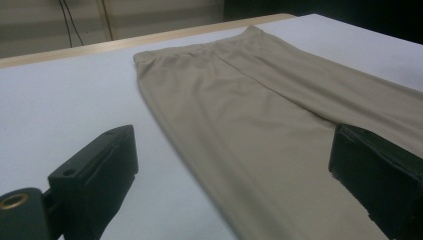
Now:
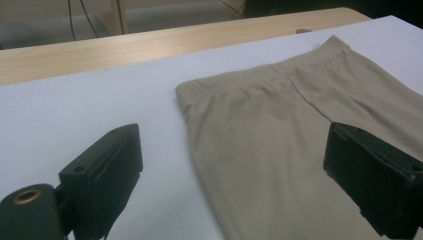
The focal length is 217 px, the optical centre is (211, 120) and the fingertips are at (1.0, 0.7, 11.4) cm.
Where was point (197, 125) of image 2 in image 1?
[142, 70]
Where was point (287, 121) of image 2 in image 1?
[204, 69]
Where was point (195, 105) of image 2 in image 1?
[142, 61]
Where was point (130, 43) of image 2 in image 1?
[109, 46]
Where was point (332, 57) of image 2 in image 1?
[248, 37]
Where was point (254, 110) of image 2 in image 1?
[181, 63]
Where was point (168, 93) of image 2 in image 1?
[128, 60]
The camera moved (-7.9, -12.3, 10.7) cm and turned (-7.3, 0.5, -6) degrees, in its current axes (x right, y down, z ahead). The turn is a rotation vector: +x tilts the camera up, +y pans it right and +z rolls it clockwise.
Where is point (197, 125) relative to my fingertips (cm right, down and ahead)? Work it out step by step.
Same point in image 1: (142, 70)
Lens distortion: small
Without the rotation = (142, 70) rotated by (7.3, -0.5, 6) degrees = (144, 32)
Parallax in y = 32 − 125 = -93 px
Pixels from centre = 32 − 120 = -88 px
Depth = (focal length × move down − pixels from centre × move ahead) ÷ parallax = (217 × (-12.3) − (-88) × 10.7) ÷ (-93) = (-2669.1 − (-941.6)) ÷ (-93) = -1727.5 ÷ (-93) = 18.6 cm
Right of the camera = (x − centre x) × depth ÷ focal length = (197 − 211) × 18.6 ÷ 217 = -1.2 cm
Down from the camera = (y − centre y) × depth ÷ focal length = (125 − 120) × 18.6 ÷ 217 = 0.4 cm
From the fingertips = (right, down, depth) − fingertips = (-1.2, 0.4, 18.6) − (1.0, 0.7, 11.4) = (-2.2, -0.3, 7.2) cm
Between the fingers? no
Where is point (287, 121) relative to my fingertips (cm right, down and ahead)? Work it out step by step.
Same point in image 1: (204, 69)
Lens distortion: small
Without the rotation = (204, 69) rotated by (7.3, -0.5, 6) degrees = (209, 38)
Parallax in y = 38 − 121 = -83 px
Pixels from centre = 38 − 120 = -82 px
Depth = (focal length × move down − pixels from centre × move ahead) ÷ parallax = (217 × (-12.3) − (-82) × 10.7) ÷ (-83) = (-2669.1 − (-877.4)) ÷ (-83) = -1791.7 ÷ (-83) = 21.6 cm
Right of the camera = (x − centre x) × depth ÷ focal length = (287 − 211) × 21.6 ÷ 217 = 7.6 cm
Down from the camera = (y − centre y) × depth ÷ focal length = (121 − 120) × 21.6 ÷ 217 = 0.1 cm
From the fingertips = (right, down, depth) − fingertips = (7.6, 0.1, 21.6) − (1.0, 0.7, 11.4) = (6.6, -0.6, 10.2) cm
Between the fingers? no
